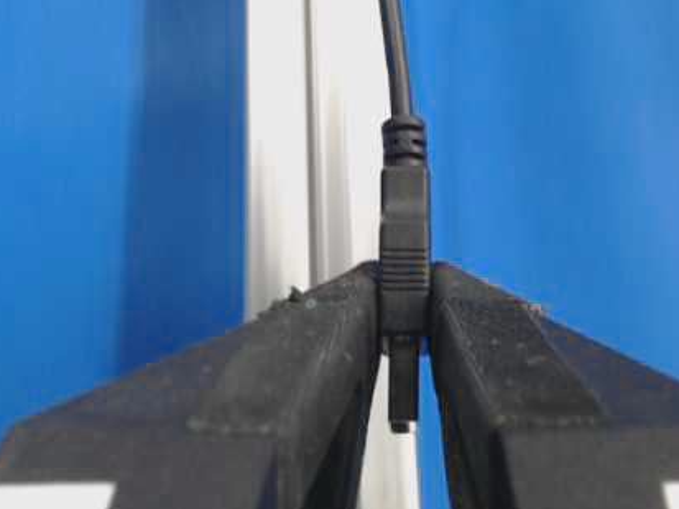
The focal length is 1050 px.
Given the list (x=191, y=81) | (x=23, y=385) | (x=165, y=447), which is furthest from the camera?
(x=191, y=81)

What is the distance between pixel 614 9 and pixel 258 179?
102 millimetres

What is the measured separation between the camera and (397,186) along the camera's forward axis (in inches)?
6.13

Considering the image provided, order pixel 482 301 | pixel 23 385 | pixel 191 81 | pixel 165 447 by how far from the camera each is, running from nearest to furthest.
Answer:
pixel 165 447
pixel 482 301
pixel 23 385
pixel 191 81

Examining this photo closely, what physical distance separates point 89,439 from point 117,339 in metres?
0.138

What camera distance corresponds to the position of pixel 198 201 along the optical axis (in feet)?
0.736

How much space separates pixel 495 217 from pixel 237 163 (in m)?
0.058

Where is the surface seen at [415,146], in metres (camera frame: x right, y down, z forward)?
(0.012, -0.017, 0.160)

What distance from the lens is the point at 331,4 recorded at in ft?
0.773

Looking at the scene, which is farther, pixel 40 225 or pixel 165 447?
pixel 40 225

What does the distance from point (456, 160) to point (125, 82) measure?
0.075 meters

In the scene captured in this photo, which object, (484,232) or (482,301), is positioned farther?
(484,232)

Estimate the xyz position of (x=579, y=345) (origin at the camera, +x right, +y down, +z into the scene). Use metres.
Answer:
(0.024, 0.009, 0.102)

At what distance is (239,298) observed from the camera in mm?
217

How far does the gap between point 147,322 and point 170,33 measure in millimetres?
69

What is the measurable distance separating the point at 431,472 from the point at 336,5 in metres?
0.105

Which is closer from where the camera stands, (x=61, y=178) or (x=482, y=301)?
(x=482, y=301)

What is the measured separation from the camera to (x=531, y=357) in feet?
0.322

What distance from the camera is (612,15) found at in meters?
0.254

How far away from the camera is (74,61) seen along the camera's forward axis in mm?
234

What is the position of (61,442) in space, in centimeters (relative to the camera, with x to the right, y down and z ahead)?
(-1.9, 1.3, 7.4)

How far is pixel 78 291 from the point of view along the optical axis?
0.700 feet

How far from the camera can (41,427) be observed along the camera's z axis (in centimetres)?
7.7
